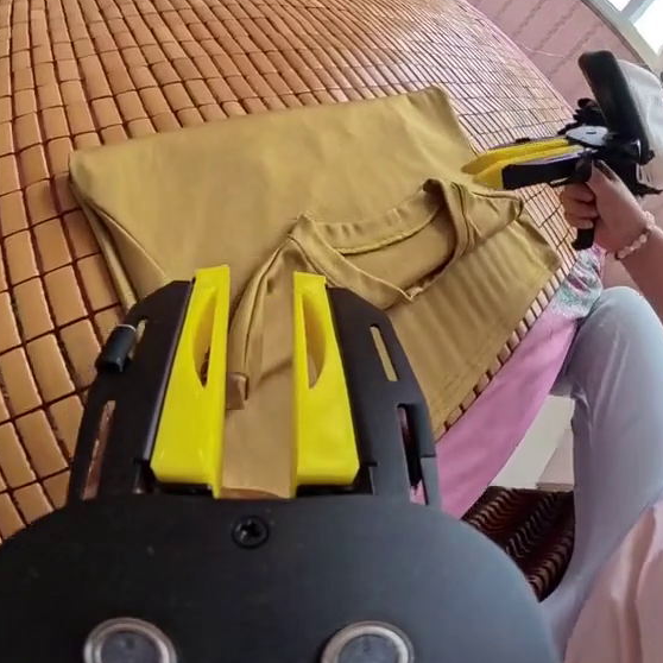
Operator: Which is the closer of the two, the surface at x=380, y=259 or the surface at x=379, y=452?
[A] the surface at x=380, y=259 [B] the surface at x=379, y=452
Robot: B
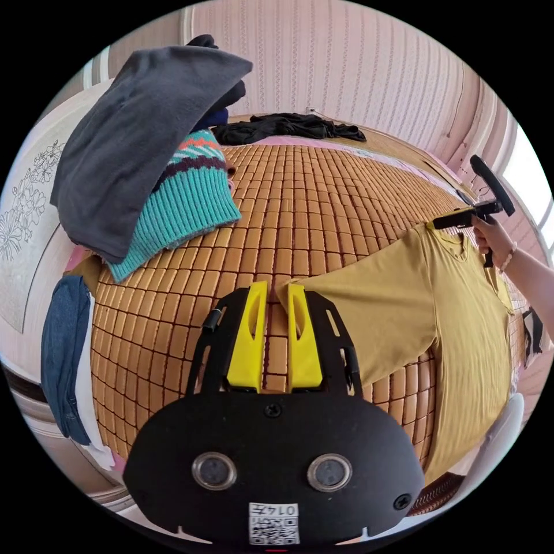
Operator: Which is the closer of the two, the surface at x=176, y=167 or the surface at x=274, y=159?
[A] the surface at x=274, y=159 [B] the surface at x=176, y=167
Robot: B
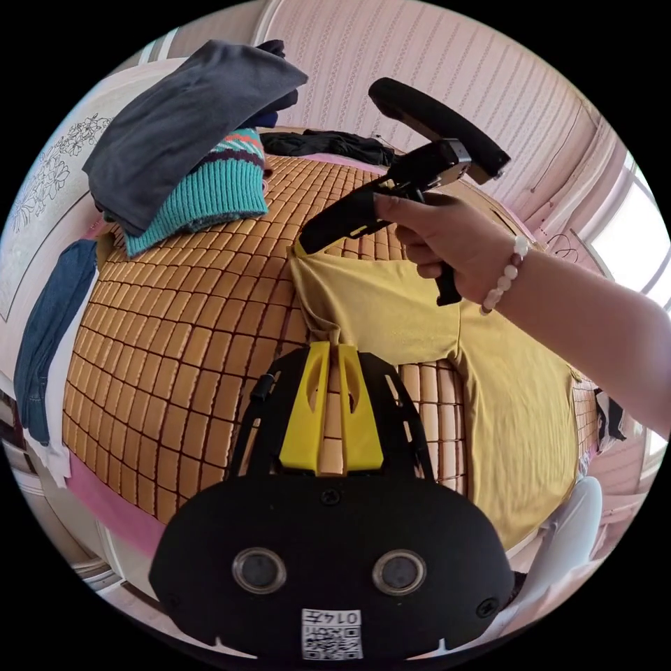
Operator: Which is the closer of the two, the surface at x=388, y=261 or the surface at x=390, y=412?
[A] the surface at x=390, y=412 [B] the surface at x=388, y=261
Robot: A
